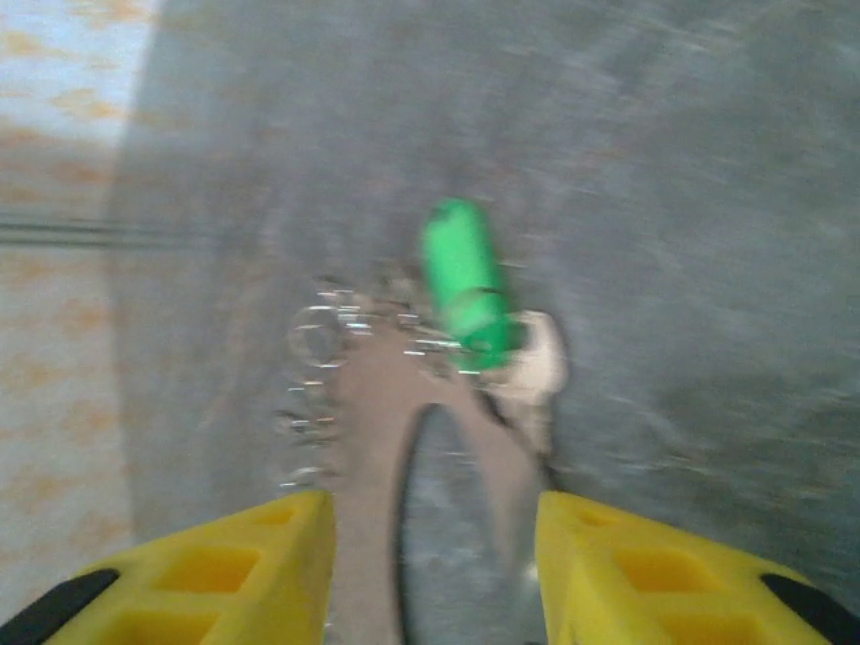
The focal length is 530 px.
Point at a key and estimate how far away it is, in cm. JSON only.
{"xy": [540, 366], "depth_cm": 12.4}
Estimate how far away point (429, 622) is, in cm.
16.4
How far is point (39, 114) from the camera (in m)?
0.50
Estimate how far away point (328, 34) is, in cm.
19.5
